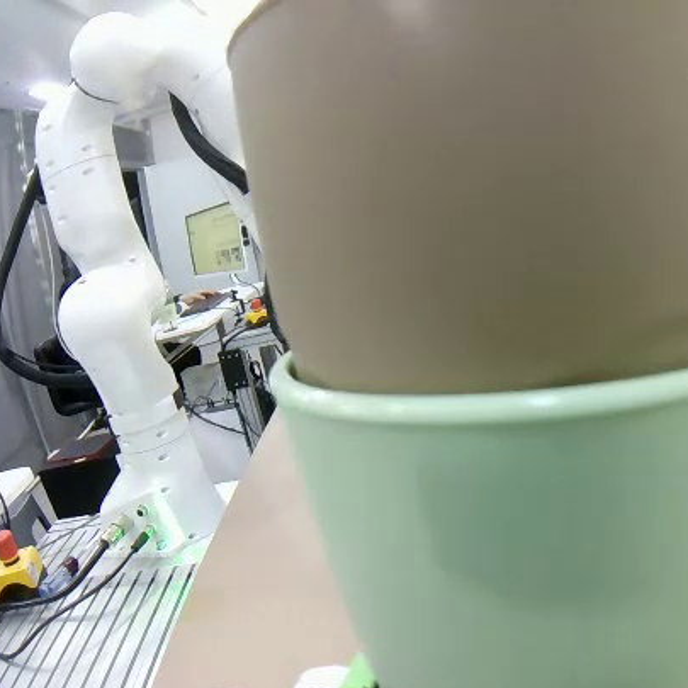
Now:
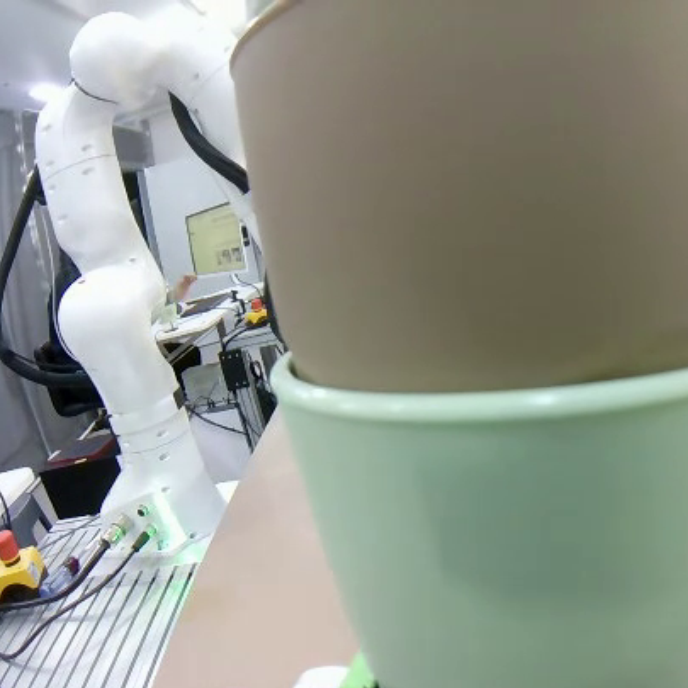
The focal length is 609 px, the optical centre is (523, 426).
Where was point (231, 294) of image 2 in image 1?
[231, 294]
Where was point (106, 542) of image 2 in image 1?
[105, 542]
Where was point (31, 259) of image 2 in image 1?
[31, 258]
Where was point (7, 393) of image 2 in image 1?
[7, 392]
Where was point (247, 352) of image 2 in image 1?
[246, 352]
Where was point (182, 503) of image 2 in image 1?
[181, 503]
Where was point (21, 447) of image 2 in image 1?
[20, 446]
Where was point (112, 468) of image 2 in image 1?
[112, 467]
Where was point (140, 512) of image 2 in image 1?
[139, 512]
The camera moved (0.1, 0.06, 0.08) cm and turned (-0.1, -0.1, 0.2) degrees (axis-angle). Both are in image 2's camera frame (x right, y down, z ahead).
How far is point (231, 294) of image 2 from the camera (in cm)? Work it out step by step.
Same point in image 1: (231, 294)
Lens distortion: too large to triangulate
Depth by eye ≈ 284.6 cm
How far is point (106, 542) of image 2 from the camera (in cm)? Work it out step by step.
Same point in image 1: (105, 542)
Lens distortion: too large to triangulate
Depth by eye ≈ 68.5 cm
